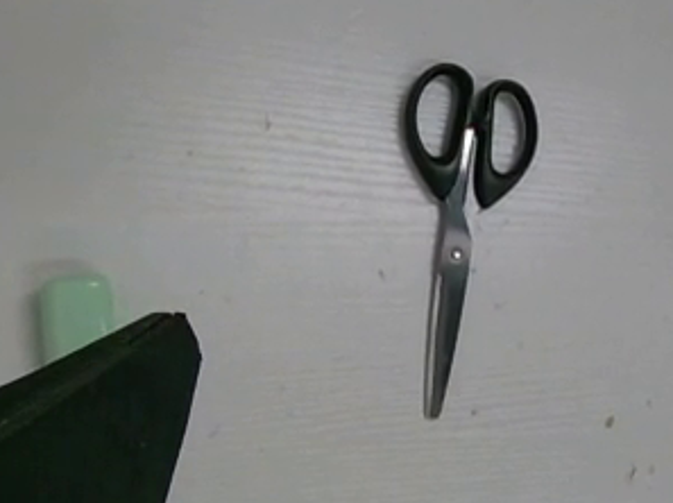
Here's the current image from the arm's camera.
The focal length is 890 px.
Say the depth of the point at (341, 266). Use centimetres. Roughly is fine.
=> Looks like 38 centimetres.
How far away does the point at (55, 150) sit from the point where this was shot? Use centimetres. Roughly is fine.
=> About 35 centimetres.
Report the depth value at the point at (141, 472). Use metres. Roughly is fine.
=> 0.14 metres, roughly.
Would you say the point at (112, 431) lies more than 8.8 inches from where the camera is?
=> Nope
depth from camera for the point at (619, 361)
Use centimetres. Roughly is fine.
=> Depth: 41 centimetres.
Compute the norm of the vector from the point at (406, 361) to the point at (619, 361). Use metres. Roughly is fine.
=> ~0.11 metres
